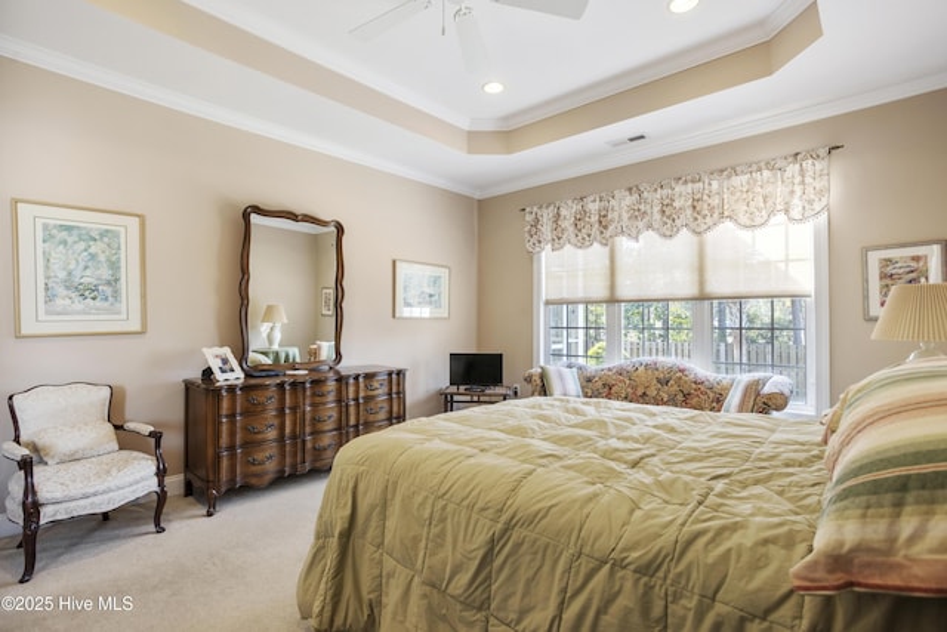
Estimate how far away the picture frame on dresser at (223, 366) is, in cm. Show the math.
Opposite edges: (216, 346), (231, 382)
Actual size ≈ 28.1 cm
Size in the image = sqrt((231 - 216)^2 + (382 - 346)^2) = 39 px
Focal length ≈ 460 px
Depth = focal length * actual size / size in the image = 460 * 28.1 / 39 = 331.4 cm
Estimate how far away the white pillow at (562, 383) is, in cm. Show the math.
Opposite edges: (543, 382), (580, 382)
Actual size ≈ 34.9 cm
Size in the image = 580 - 543 = 37 px
Depth = focal length * actual size / size in the image = 460 * 34.9 / 37 = 433.9 cm
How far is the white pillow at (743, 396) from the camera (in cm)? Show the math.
Opposite edges: (721, 411), (761, 378)
Actual size ≈ 38.2 cm
Size in the image = sqrt((761 - 721)^2 + (411 - 378)^2) = 52 px
Depth = focal length * actual size / size in the image = 460 * 38.2 / 52 = 337.9 cm
